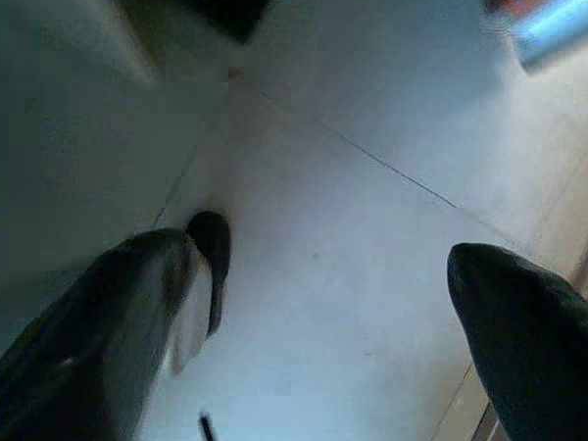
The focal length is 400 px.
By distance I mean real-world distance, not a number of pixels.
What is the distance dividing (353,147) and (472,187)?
21.5cm

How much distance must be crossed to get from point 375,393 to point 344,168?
0.381m

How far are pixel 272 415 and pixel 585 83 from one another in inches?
29.86

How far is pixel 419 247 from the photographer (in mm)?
660

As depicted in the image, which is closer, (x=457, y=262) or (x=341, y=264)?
(x=457, y=262)

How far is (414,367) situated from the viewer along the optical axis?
67.4cm

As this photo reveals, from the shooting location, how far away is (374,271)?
65.5 cm

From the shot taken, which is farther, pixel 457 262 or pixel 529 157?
pixel 529 157

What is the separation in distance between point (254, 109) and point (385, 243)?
0.985 ft

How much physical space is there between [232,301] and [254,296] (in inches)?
1.38

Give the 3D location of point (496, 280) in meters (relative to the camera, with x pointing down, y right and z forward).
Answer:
(0.012, 0.041, 0.081)

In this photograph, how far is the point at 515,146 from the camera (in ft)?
2.179

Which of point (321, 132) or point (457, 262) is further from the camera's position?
point (321, 132)

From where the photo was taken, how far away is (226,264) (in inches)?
24.50

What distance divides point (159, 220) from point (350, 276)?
316mm

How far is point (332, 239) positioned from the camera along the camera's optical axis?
0.643 meters

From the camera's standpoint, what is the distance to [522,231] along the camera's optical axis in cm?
67.7

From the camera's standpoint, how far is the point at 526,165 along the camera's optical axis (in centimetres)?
66.9

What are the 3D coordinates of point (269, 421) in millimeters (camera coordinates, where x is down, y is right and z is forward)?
(333, -40, 655)

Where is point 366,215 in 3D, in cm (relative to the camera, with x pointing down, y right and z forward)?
(-0.9, 11.7, 64.6)

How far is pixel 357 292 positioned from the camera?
654mm
